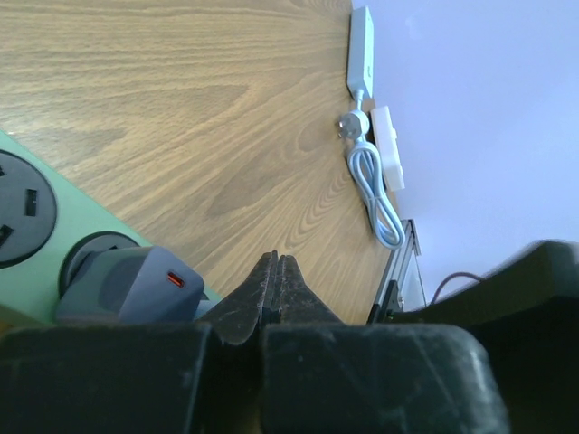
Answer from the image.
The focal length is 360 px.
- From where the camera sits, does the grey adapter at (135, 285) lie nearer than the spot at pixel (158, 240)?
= Yes
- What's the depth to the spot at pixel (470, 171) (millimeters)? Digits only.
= 688
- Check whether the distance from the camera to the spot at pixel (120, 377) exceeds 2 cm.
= Yes
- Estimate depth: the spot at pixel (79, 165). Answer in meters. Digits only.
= 0.160
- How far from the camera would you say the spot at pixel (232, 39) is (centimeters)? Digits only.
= 27.5
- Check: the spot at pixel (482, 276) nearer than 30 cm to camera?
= No
